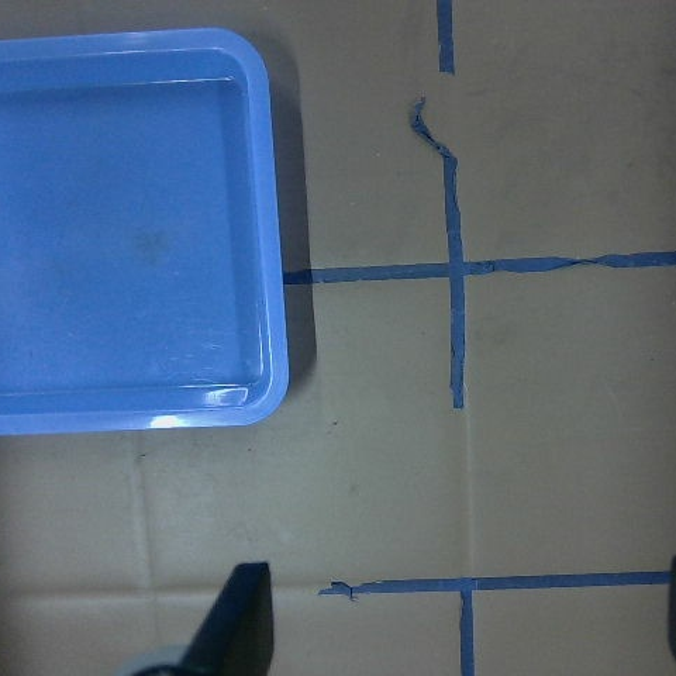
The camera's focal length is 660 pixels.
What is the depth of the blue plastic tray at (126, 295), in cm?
44.3
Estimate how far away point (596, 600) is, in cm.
50.1
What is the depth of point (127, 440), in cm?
49.2
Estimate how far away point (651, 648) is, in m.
0.505
